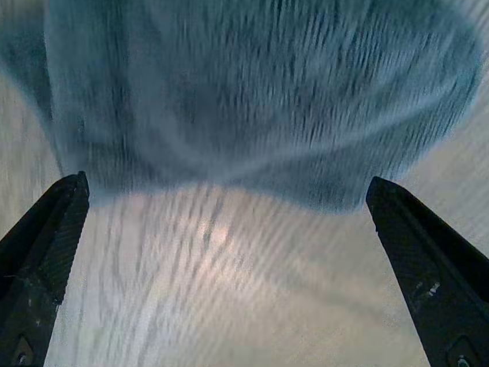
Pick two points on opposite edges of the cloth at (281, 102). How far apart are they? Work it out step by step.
Real size ≈ 18.4 cm
Opposite edges: (31, 102), (469, 102)
Size in the image = 469 - 31 = 438 px
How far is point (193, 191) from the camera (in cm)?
19.5
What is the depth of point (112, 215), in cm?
21.0
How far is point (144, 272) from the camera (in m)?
0.241
